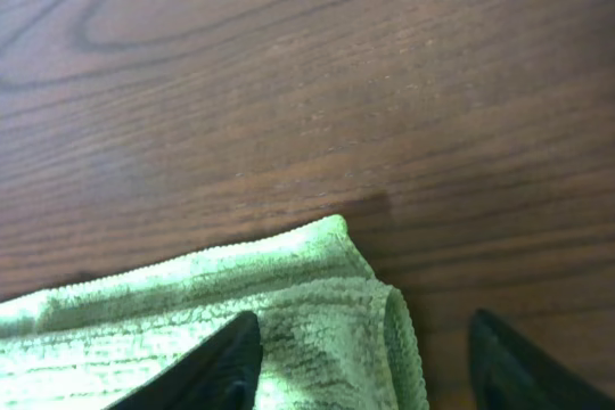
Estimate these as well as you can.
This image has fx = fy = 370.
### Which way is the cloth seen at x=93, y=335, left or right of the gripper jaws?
Left

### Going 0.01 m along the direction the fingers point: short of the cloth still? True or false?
True

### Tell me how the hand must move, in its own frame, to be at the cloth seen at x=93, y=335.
Left: 0.094 m, then down: 0.025 m, then forward: 0.025 m

